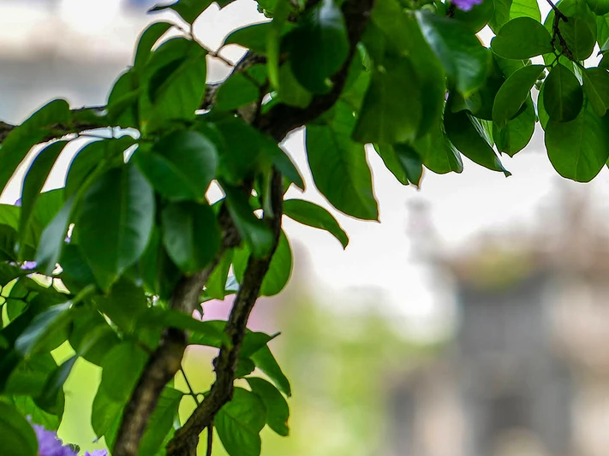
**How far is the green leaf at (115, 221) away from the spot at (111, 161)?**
Approximately 0.04 meters.

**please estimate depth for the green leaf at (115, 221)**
Approximately 1.41 meters.

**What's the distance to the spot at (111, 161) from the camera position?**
Approximately 1.43 meters.

